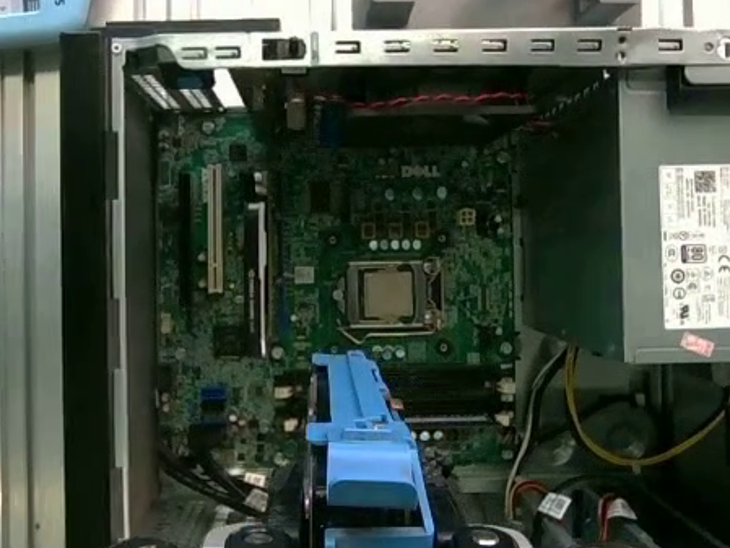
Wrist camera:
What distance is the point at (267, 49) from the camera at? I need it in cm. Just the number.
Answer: 27.9
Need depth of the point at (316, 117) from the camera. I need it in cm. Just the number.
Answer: 43.0
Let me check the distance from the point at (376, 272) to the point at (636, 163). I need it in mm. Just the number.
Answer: 183
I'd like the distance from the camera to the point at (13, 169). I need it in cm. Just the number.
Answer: 43.6
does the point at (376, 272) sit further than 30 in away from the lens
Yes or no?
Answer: No.
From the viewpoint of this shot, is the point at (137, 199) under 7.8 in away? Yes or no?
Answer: No.
